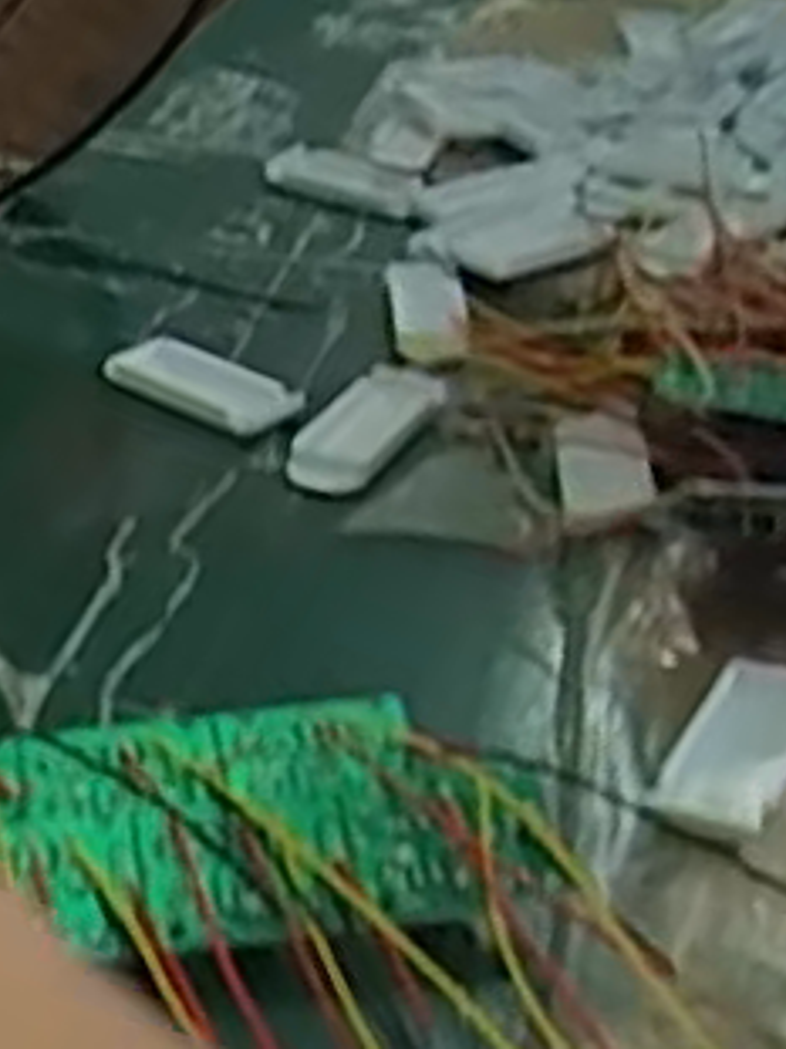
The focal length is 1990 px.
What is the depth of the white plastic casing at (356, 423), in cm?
49.8
